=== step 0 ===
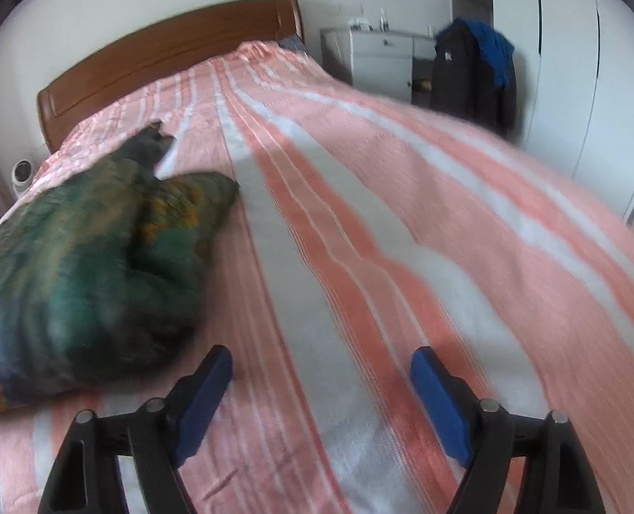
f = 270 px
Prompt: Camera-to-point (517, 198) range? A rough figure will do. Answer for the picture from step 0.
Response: 19 centimetres

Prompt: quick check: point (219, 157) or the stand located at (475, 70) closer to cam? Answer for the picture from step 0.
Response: point (219, 157)

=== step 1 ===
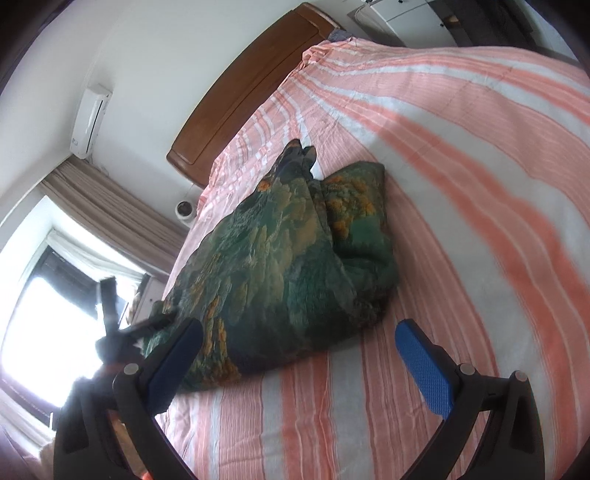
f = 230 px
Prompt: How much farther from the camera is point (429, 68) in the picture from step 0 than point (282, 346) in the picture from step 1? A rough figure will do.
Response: 118 centimetres

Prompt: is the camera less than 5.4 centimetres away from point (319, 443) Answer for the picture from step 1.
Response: no

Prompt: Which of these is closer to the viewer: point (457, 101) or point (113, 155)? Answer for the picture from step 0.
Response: point (113, 155)

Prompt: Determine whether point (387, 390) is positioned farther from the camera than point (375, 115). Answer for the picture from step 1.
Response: no

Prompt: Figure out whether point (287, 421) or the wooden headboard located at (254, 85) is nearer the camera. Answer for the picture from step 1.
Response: point (287, 421)

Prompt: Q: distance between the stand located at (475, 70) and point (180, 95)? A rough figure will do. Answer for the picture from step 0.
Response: 147 centimetres

